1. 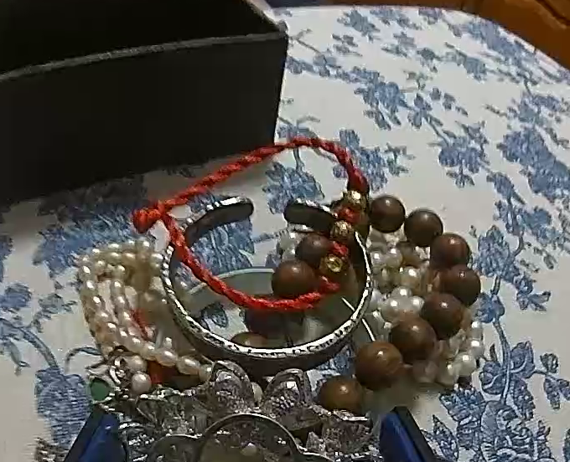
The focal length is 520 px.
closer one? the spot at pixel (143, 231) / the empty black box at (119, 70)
the spot at pixel (143, 231)
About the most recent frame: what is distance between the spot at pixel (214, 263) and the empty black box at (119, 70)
78 millimetres
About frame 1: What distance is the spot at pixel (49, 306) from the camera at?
157 millimetres
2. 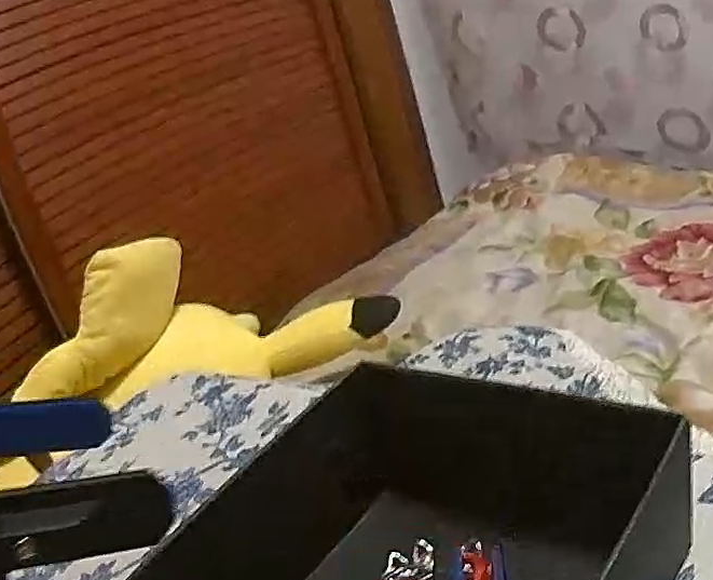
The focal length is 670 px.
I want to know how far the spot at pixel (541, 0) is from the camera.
1906 millimetres
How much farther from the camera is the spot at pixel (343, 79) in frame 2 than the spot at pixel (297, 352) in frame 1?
1179 millimetres
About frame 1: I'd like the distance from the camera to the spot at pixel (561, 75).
386 millimetres
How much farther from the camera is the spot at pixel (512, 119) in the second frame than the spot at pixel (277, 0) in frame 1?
947 millimetres
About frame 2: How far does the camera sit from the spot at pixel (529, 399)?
200 millimetres
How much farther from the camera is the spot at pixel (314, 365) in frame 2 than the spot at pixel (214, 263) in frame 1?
562 millimetres
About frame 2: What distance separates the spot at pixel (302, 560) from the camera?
234 millimetres
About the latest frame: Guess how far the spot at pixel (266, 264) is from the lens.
1178 millimetres
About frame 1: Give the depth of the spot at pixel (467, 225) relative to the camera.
216 millimetres
